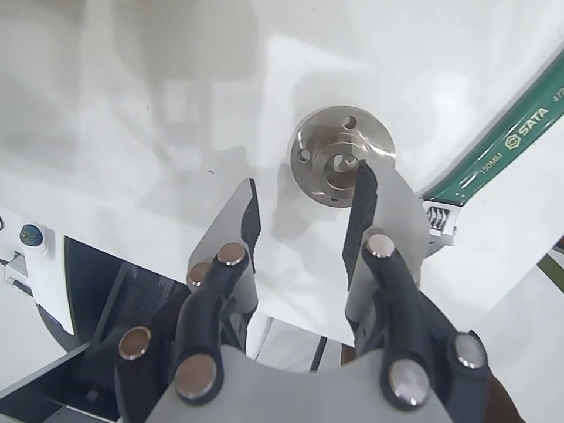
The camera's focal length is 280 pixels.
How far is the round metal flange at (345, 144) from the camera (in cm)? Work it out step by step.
Actual size ≈ 5.6 cm
Edge pixels: (300, 188), (374, 117)
Size in the image = √((374 − 300)² + (188 − 117)²) = 103 px
Distance = focal length × actual size / size in the image = 280 × 5.6 / 103 = 15.2 cm
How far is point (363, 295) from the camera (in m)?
0.081
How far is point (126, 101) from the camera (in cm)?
15.7
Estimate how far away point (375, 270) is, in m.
0.078
